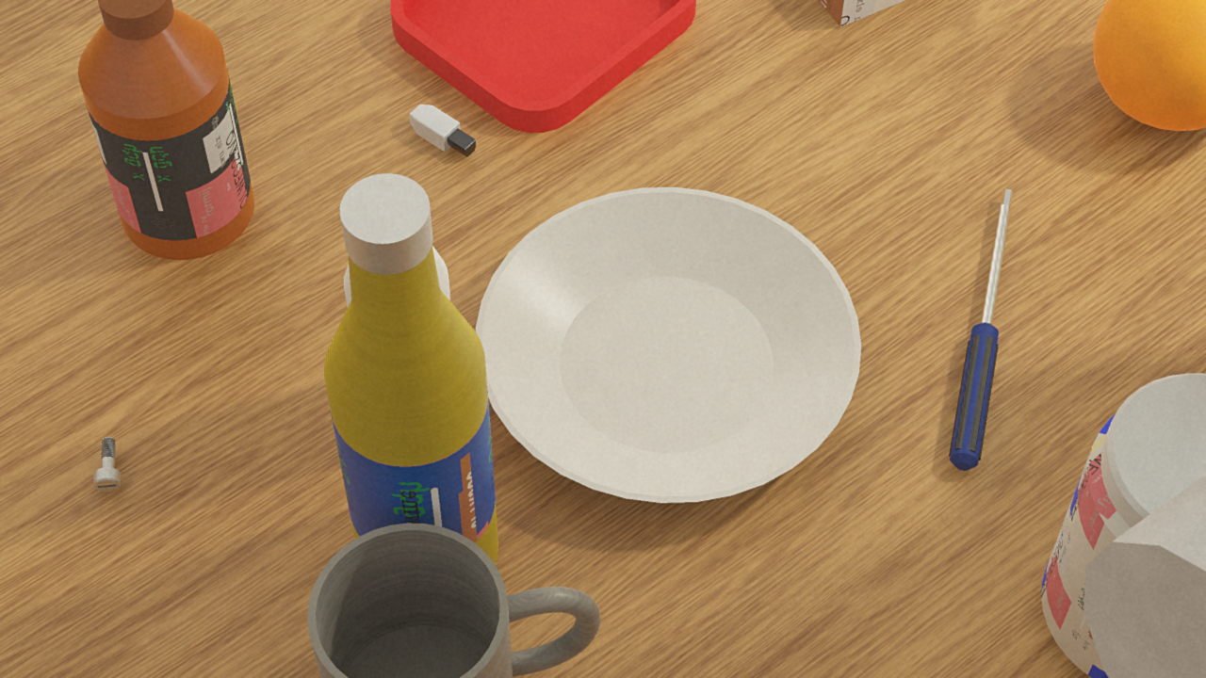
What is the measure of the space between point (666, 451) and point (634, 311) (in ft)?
0.253

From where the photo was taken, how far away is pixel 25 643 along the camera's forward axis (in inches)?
33.20

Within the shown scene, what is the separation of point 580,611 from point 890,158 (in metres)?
0.324

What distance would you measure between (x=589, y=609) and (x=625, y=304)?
7.71 inches

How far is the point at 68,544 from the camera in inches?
34.26

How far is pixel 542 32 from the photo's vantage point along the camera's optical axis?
3.411ft

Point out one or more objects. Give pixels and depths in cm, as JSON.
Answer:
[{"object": "screwdriver", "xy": [980, 361], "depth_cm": 91.3}, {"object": "mug", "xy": [431, 611], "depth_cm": 83.4}]

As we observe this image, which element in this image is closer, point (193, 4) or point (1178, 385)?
point (1178, 385)

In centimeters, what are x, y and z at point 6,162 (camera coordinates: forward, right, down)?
(99.2, -29.0, -8.6)

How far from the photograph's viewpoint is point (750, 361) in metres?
0.923

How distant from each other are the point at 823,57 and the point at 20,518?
453 mm

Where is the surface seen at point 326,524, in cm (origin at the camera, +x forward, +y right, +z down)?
(87.7, -11.9, 8.0)

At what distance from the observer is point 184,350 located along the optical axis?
92.9 cm

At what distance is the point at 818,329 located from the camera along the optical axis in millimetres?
919

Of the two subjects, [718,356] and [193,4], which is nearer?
[718,356]

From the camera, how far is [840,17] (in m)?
1.042

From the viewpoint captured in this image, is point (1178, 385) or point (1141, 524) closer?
point (1141, 524)

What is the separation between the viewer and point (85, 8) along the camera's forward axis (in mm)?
1051
